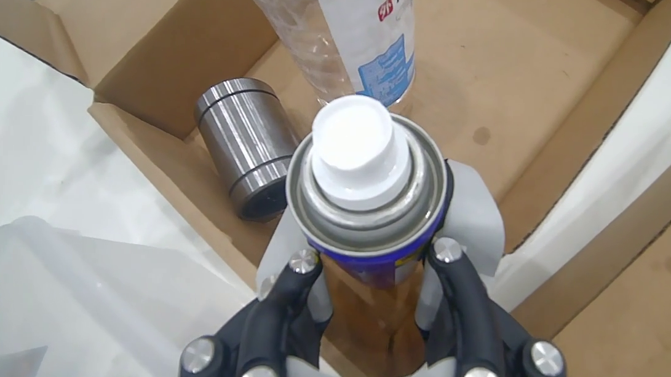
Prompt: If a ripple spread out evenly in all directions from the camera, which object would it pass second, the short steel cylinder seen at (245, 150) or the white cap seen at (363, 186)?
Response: the short steel cylinder

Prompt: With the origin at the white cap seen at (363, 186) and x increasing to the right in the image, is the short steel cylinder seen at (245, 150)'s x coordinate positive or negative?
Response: negative

